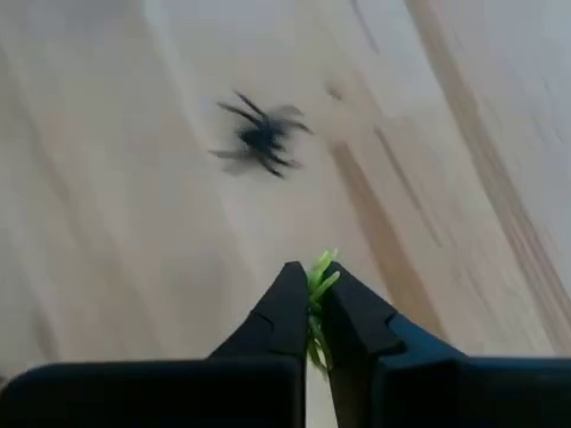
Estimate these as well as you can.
Q1. I'd like the distance from the camera to the spot at pixel (x=237, y=247). Roughly is fine.
A1. 144 millimeters

Q2. I'd like the distance from the camera to the black spider @ (x=259, y=136). Roughly is fine.
A2. 141 millimeters

Q3. I'd like the distance from the camera to the yellow-green spider @ (x=319, y=283). Roughly is fine.
A3. 92 millimeters

Q4. I'd like the distance from the camera to the spot at pixel (x=173, y=310). Roughly is fine.
A4. 149 millimeters

Q5. I'd like the distance from the camera to the spot at pixel (x=301, y=39). Roughly is fine.
A5. 138 millimeters

